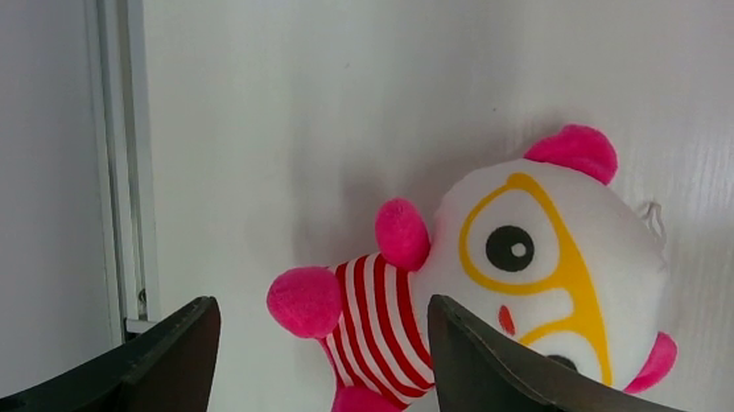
**Question:** From the wrist camera view, is the pink toy @ (527, 250) on the gripper's left side? Yes or no?
**Answer:** no

**Question:** What's the distance from my viewpoint to the pink toy @ (527, 250)? In meters, please. Number only.
**Answer:** 0.216

